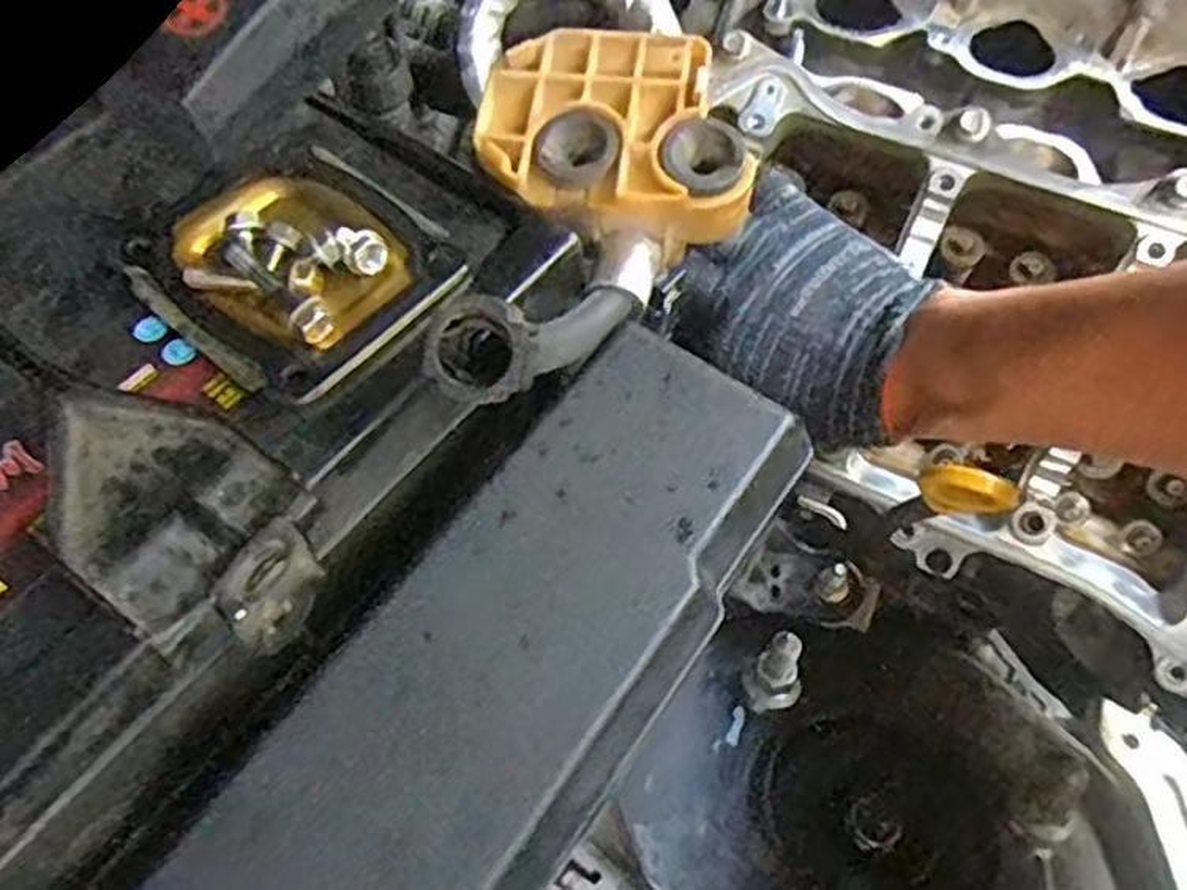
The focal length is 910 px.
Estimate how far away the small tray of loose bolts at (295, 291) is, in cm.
25.8
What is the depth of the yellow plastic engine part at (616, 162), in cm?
29.0
